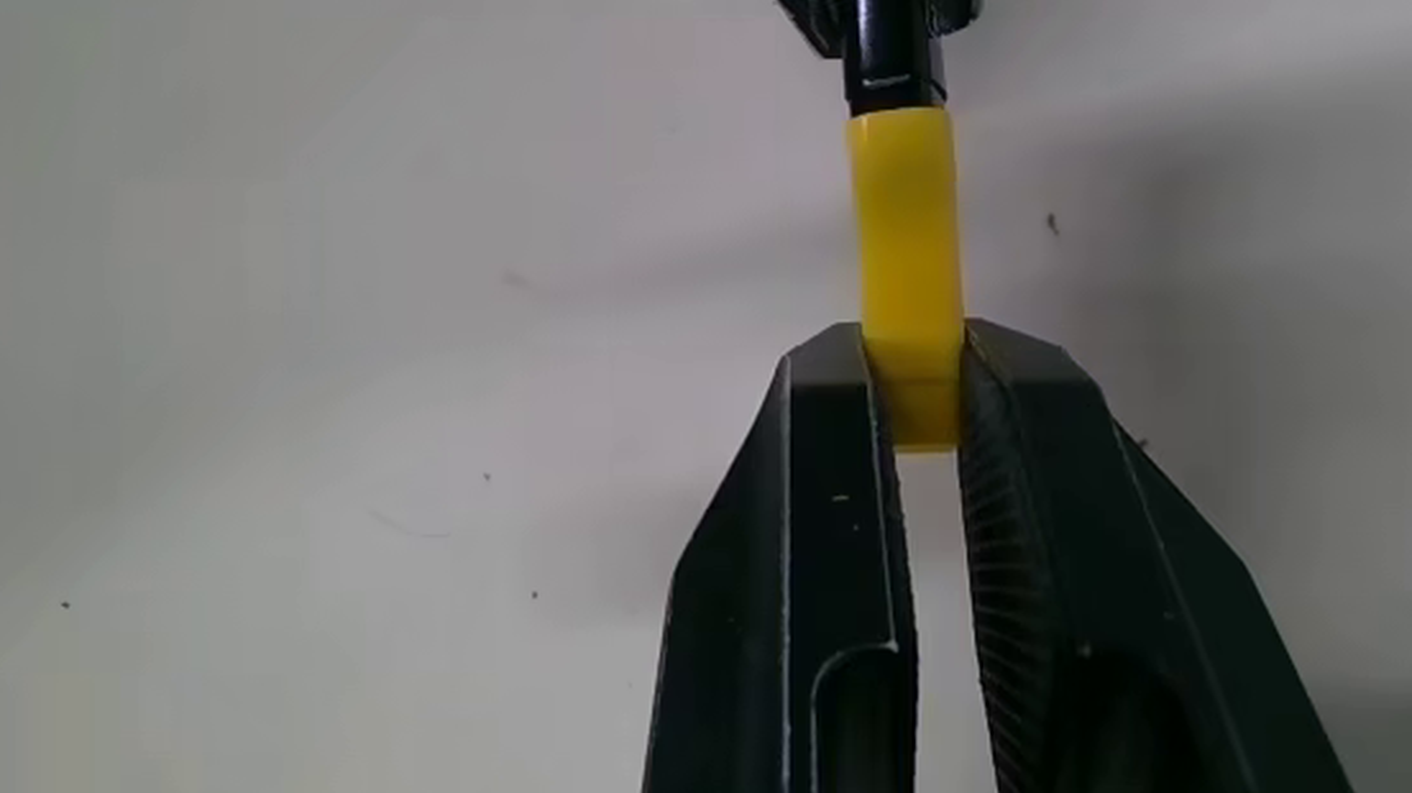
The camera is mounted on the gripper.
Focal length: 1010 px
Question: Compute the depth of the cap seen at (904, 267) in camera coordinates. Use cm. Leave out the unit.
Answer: 9.3

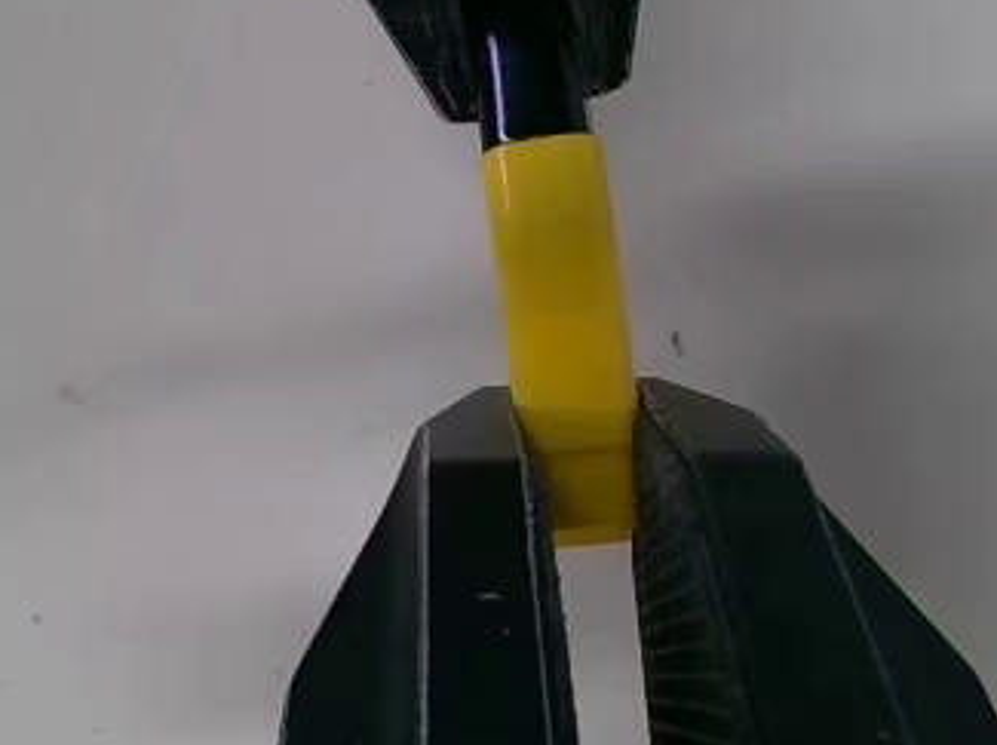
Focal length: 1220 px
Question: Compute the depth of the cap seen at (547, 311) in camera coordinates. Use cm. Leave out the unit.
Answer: 9.2

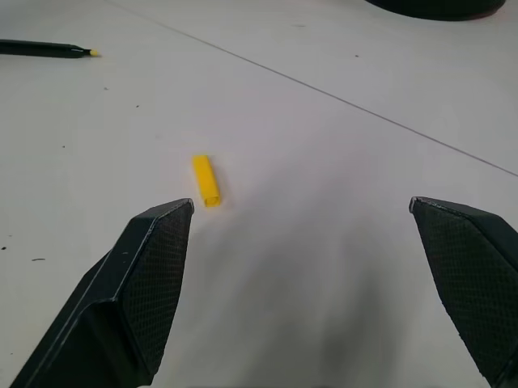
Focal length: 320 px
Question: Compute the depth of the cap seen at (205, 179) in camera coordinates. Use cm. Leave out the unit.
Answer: 16.9

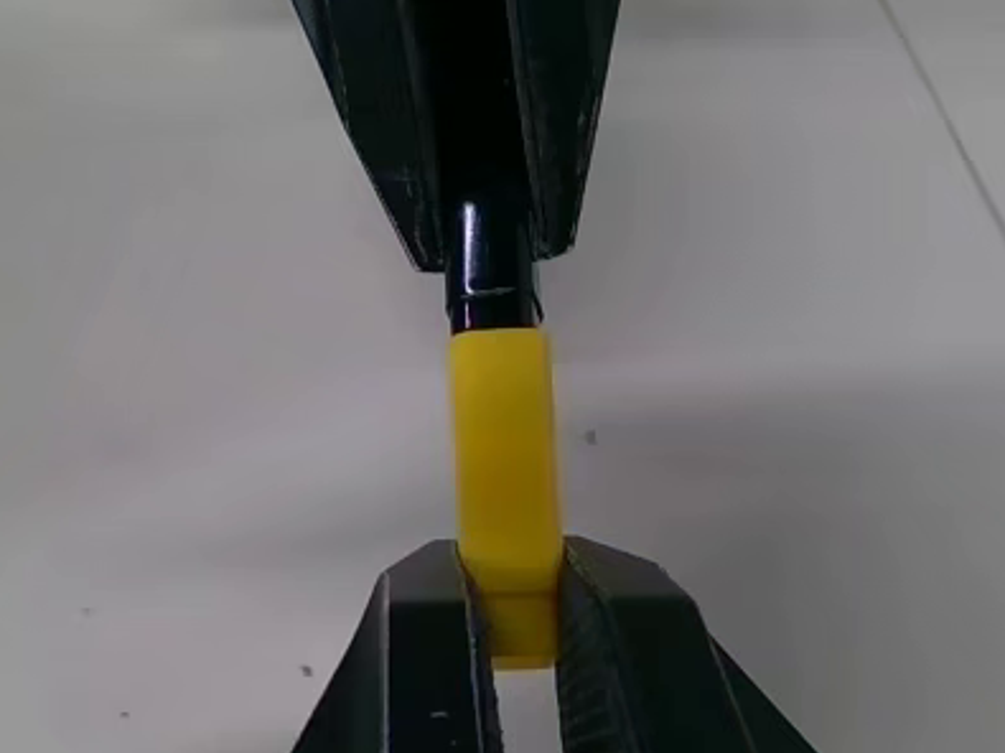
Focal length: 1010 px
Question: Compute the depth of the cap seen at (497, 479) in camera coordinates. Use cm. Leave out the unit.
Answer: 9.3

